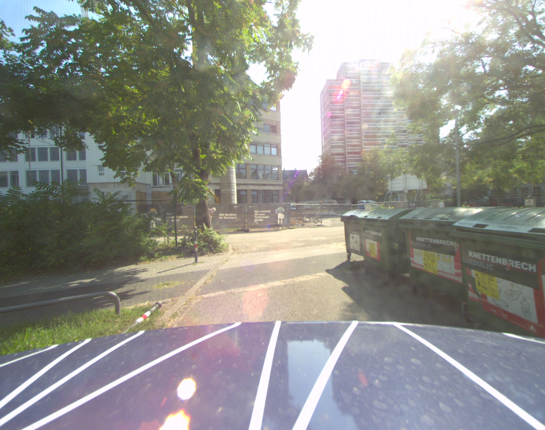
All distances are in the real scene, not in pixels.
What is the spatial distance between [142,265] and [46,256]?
207cm

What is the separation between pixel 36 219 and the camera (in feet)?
19.9

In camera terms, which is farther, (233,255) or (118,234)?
(233,255)

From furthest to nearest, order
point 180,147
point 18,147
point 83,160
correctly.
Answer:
point 83,160, point 18,147, point 180,147

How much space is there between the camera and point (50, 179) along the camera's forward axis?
39.2 m

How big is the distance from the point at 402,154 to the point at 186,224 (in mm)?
13679

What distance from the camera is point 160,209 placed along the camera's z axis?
15062 millimetres

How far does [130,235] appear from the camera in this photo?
681 centimetres

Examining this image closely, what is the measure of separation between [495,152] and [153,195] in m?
42.2

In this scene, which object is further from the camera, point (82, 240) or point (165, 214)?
point (165, 214)

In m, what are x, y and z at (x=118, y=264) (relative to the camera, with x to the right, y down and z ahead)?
(-4.32, 1.39, 6.58)

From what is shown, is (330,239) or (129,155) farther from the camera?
(330,239)

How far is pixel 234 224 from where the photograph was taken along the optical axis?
53.3ft

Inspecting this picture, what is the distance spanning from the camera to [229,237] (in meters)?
14.1

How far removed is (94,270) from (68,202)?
7.57 ft

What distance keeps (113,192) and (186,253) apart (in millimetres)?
35374

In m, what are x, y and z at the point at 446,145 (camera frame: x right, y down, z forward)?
(8.73, -3.47, 11.00)

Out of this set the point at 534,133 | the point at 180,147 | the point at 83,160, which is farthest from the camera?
the point at 83,160

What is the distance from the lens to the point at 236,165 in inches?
252

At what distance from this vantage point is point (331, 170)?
4690cm

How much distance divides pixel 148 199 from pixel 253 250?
36.4m

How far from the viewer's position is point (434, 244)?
3.19 m

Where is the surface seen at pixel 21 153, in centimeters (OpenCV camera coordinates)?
(-762, -189, 710)
